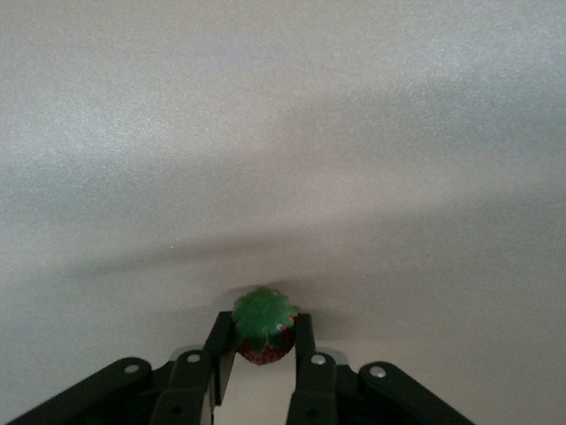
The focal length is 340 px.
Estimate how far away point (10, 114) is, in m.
0.15
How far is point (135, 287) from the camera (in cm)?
16.6
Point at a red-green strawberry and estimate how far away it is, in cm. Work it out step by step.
Position in the image: (262, 314)
Edge pixels: (258, 364), (267, 288)
Span in the image = sqrt((267 - 258)**2 + (364 - 288)**2) = 77 px
Actual span ~ 3.2 cm
Depth = focal length * actual span / span in the image = 340 * 3.2 / 77 = 14.1 cm
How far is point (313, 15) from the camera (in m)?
0.13
